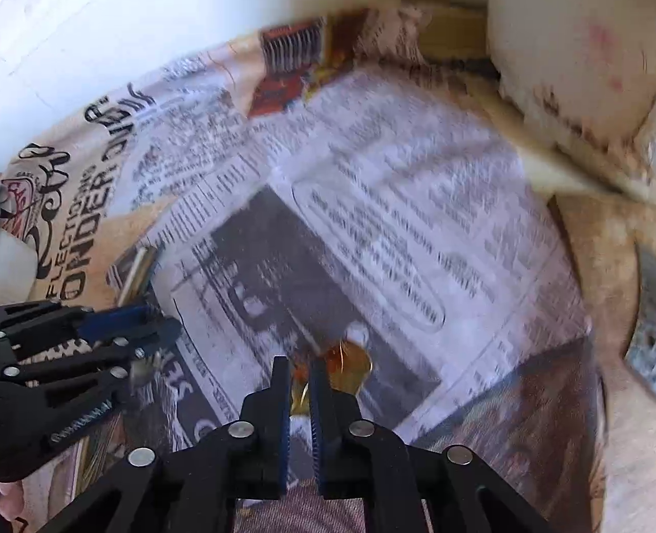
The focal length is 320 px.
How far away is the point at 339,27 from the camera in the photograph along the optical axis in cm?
25.2

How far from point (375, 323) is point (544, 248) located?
118 mm

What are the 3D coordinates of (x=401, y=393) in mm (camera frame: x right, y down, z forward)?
(39, 64, 151)

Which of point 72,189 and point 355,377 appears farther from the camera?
point 72,189

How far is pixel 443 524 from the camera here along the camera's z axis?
0.053 m

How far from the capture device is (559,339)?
138mm

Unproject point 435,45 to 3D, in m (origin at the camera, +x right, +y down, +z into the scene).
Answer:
(0.100, -0.196, 0.218)

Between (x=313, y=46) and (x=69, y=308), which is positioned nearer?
(x=69, y=308)

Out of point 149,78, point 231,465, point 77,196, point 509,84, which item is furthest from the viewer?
point 77,196

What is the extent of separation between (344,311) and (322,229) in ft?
0.181

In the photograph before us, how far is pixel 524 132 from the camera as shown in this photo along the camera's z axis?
0.684 ft

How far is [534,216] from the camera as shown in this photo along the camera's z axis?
0.174m

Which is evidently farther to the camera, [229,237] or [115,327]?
[229,237]

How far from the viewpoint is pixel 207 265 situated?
200mm

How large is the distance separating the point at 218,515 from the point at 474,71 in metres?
0.317

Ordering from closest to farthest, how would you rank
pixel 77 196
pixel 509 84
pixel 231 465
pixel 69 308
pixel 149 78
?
pixel 231 465 < pixel 69 308 < pixel 509 84 < pixel 149 78 < pixel 77 196

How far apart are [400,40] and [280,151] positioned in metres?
0.152

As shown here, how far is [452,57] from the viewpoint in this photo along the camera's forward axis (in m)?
0.223

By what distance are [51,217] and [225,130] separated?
0.832 ft

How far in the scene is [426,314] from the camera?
16.6 centimetres

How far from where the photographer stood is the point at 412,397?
14.9cm

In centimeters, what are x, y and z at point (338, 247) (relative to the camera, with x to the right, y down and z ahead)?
(0.7, -1.1, 19.0)

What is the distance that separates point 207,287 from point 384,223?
119 mm
